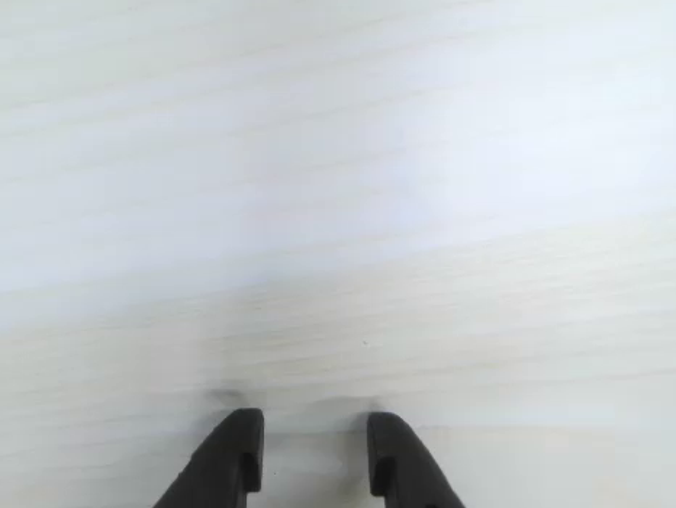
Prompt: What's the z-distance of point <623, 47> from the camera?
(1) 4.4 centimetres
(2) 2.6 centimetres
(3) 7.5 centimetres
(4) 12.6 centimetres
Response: 4

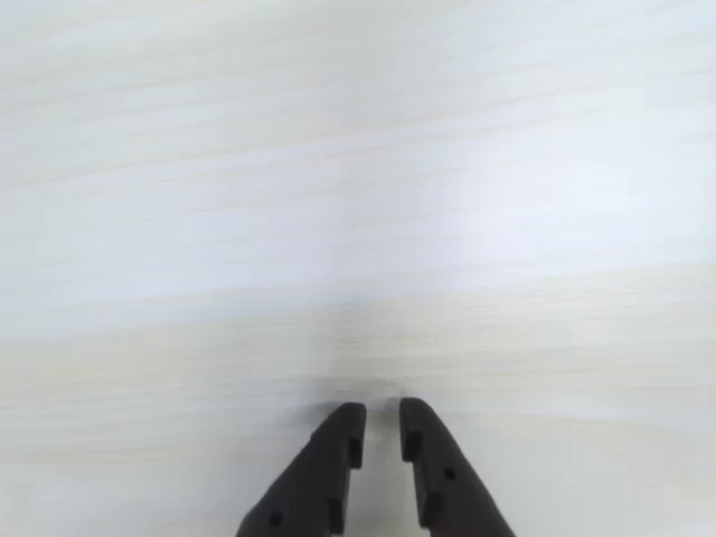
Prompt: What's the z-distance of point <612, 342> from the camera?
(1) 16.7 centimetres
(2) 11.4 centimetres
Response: 2

